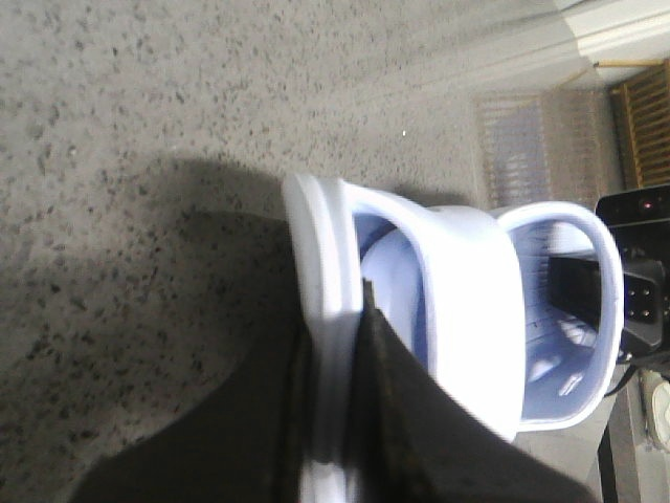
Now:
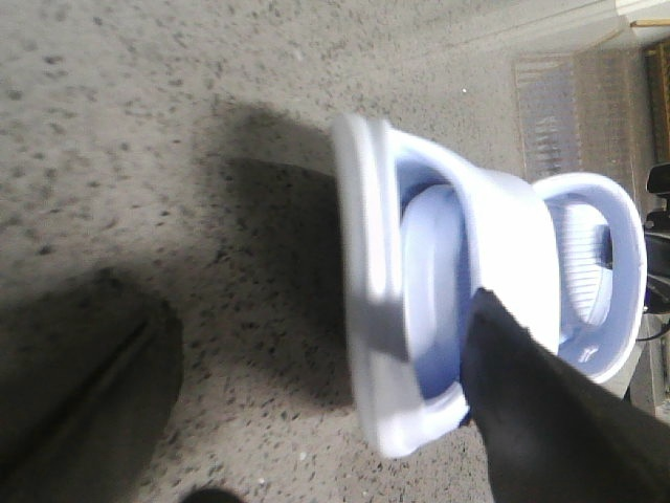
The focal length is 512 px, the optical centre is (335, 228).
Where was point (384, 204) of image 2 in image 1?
moved
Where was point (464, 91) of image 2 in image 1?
[406, 133]
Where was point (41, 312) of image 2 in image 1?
out of view
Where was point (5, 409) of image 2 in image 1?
on the gripper
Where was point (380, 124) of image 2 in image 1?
moved
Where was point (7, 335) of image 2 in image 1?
out of view
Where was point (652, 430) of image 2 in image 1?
on the gripper
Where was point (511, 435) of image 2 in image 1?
on the gripper
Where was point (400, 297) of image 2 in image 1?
moved
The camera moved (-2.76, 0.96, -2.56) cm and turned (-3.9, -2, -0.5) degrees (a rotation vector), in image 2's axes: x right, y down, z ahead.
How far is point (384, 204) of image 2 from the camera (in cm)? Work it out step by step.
Match in image 1: it moved, so can't triangulate
Estimated depth ≈ 13.3 cm
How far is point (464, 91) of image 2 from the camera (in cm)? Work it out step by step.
Match in image 1: (406, 133)
Lens distortion: small
With the camera's turn undone = (406, 133) rotated by (3.9, 2, 0.5) degrees = (427, 97)
Disparity in x = 427 - 464 = -37 px
Pixels from centre = 427 - 335 = 92 px
Depth = (focal length × move right - pixels from centre × move ahead) / disparity = (512 × (-2.76) - 92 × (-2.56)) / (-37) = (-1413.12 - (-235.52)) / (-37) = -1177.6 / (-37) = 31.8 cm
